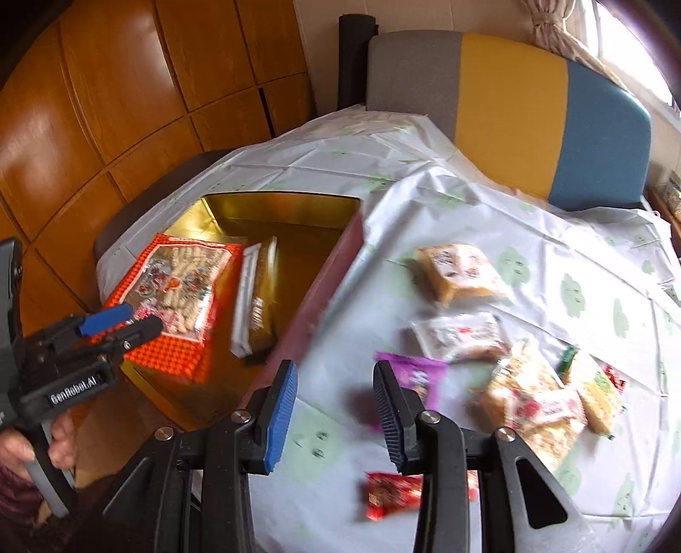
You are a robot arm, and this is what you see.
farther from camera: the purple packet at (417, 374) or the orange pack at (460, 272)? orange pack
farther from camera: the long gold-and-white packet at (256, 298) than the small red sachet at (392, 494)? yes
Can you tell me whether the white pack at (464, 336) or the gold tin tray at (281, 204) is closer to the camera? white pack
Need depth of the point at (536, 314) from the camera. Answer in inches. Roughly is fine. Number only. 8
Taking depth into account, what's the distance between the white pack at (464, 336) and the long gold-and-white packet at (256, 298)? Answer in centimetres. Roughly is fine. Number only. 19
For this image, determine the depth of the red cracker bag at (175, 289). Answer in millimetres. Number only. 269
